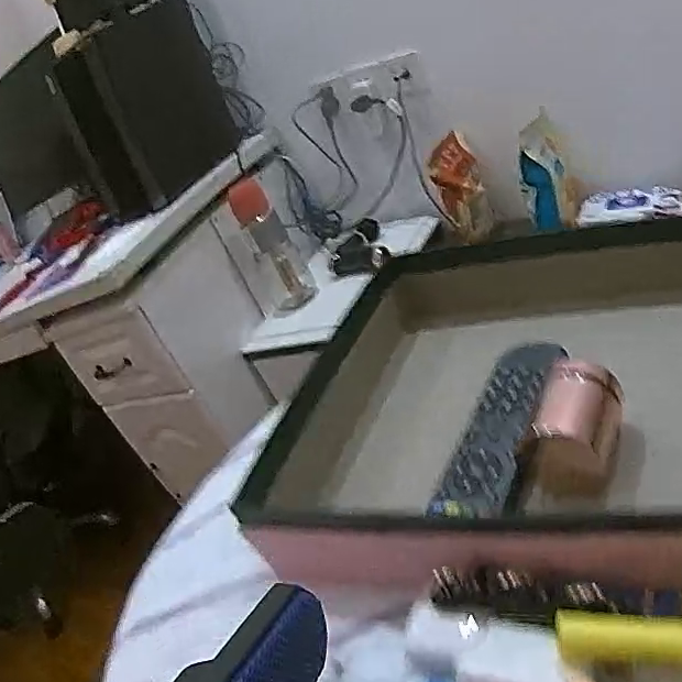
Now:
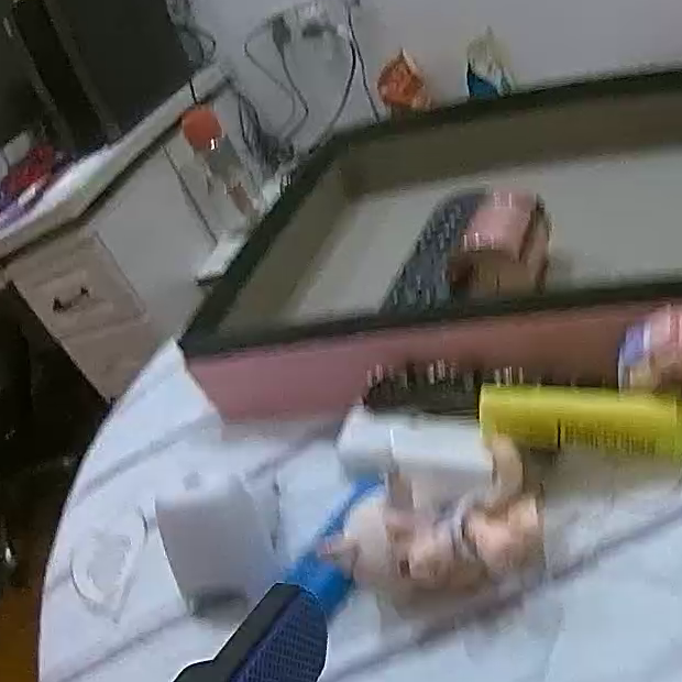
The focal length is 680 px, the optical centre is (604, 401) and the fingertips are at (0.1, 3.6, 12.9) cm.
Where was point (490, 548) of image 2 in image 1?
out of view
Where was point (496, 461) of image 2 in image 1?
out of view
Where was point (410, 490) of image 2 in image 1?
out of view
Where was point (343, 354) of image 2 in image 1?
[407, 546]
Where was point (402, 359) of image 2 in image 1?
[470, 562]
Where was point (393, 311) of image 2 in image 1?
[458, 498]
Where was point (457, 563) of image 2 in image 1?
out of view
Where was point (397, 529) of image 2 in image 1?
out of view
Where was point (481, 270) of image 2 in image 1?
[550, 447]
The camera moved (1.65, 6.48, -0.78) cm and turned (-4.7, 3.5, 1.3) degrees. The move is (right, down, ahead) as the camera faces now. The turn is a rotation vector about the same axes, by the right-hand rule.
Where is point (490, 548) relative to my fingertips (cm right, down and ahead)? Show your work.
In image 1: out of view, so can't triangulate
Depth ~ 21.9 cm
Right of the camera = (x - centre x) * depth / focal length = (490 - 604) * 21.9 / 680 = -3.7 cm
Down from the camera = (y - centre y) * depth / focal length = (548 - 401) * 21.9 / 680 = 4.7 cm
Offset = (right, down, depth) - fingertips = (-3.7, 4.7, 21.9) - (0.1, 3.6, 12.9) = (-3.8, 1.1, 9.0) cm
If I closed now, would that point be between the fingertips? no
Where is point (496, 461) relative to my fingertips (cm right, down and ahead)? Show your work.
In image 1: out of view, so can't triangulate
Depth ~ 23.9 cm
Right of the camera = (x - centre x) * depth / focal length = (496 - 604) * 23.9 / 680 = -3.8 cm
Down from the camera = (y - centre y) * depth / focal length = (461 - 401) * 23.9 / 680 = 2.1 cm
Offset = (right, down, depth) - fingertips = (-3.8, 2.1, 23.9) - (0.1, 3.6, 12.9) = (-3.9, -1.5, 11.0) cm
If I closed now, would that point be between the fingertips? no
